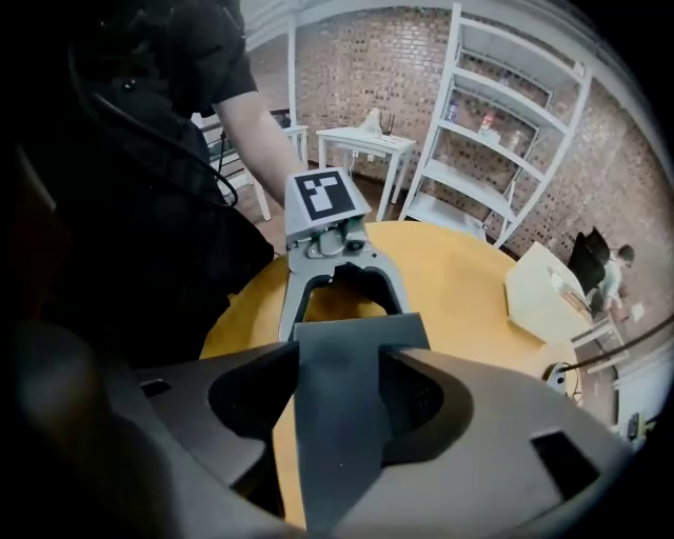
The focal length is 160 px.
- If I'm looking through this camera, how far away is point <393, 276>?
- Point <393, 276> lies at roughly 17.3 cm from the camera.
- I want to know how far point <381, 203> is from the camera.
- The z-distance from the camera to point <381, 203> is 130.6 cm.
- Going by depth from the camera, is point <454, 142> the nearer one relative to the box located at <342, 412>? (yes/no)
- No
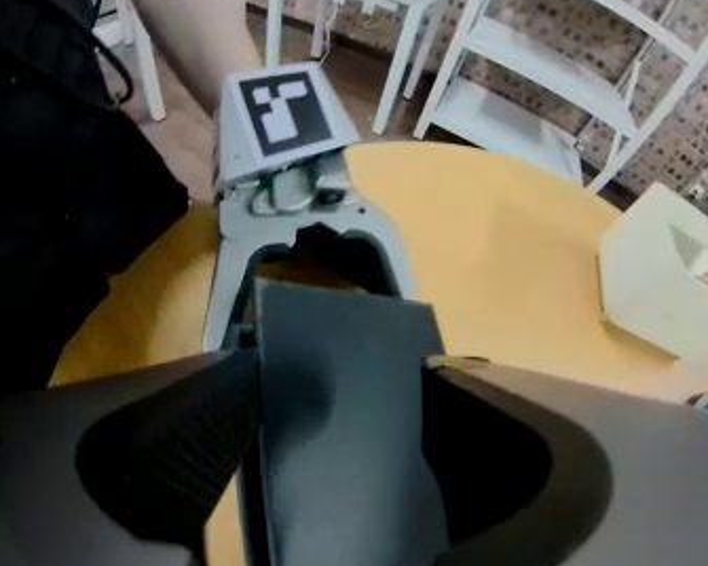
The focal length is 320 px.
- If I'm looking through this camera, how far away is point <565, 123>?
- Point <565, 123> lies at roughly 163.5 cm from the camera.
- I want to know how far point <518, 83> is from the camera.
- The z-distance from the camera to point <518, 83> is 158.0 cm.
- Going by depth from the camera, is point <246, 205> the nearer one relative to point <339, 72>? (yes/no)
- Yes
